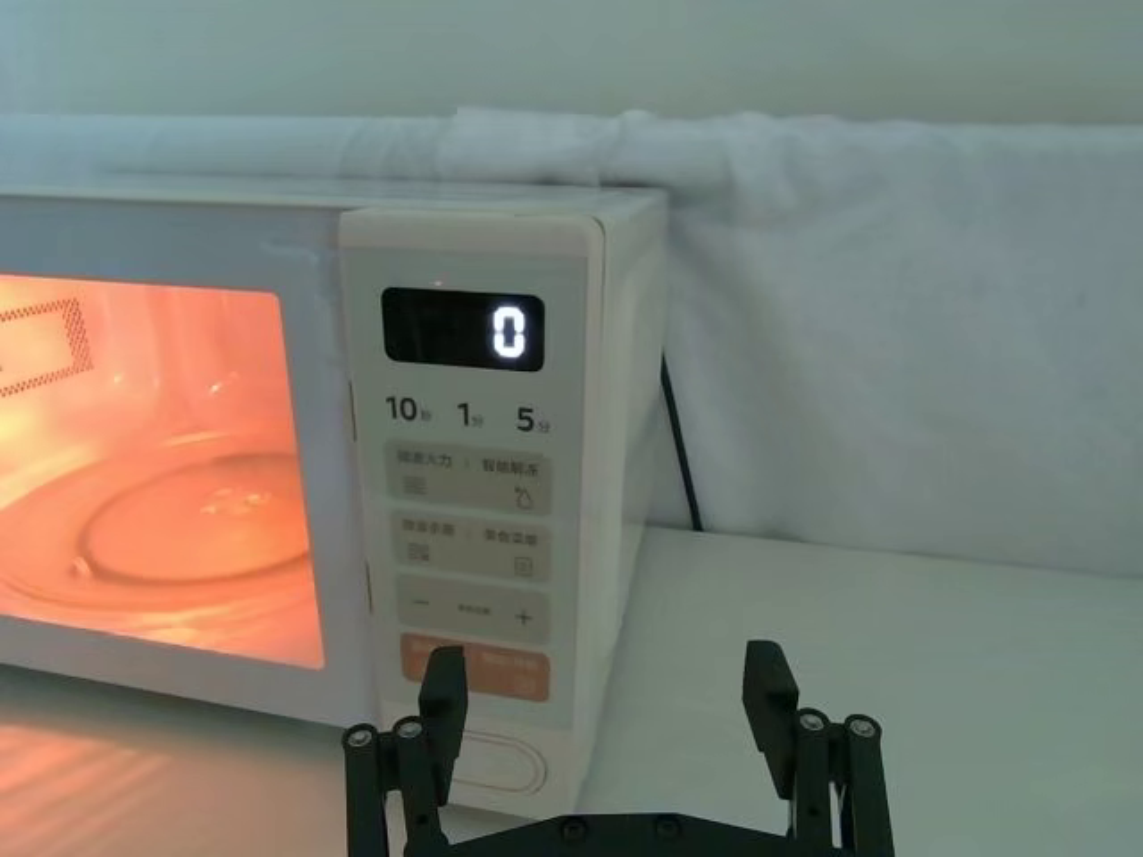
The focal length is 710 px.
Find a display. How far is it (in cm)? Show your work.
Location: (447, 329)
Opposite edges: (383, 324), (543, 334)
Size in the image = √((543 - 383)² + (334 - 324)²) = 160 px
Actual size ≈ 5.2 cm
Distance = focal length × actual size / size in the image = 710 × 5.2 / 160 = 23.1 cm
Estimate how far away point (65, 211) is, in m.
0.230
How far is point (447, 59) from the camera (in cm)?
55.0
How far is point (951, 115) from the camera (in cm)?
49.4
